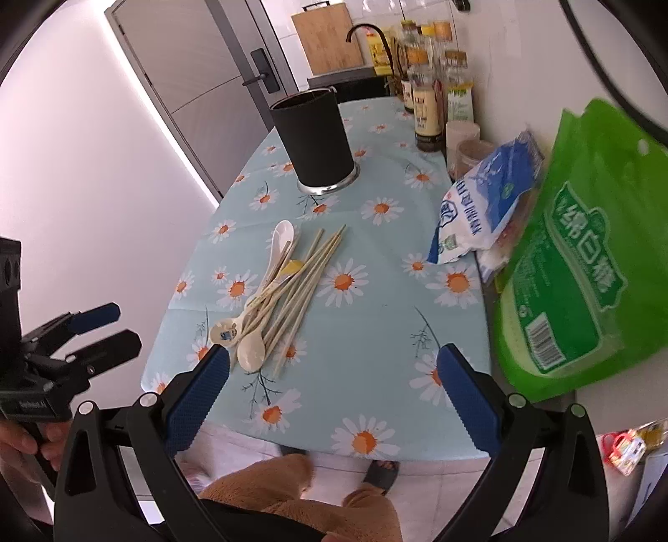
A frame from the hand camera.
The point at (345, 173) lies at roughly 16.4 in from the camera.
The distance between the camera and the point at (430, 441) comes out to 7.3 in.
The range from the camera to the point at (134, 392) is 43.0 in.
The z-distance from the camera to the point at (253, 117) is 48.6 in.
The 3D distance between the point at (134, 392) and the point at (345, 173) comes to 65.3 in.
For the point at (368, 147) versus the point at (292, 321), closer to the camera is the point at (292, 321).
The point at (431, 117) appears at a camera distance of 14.4 in.
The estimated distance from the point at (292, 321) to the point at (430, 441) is 8.0 in.
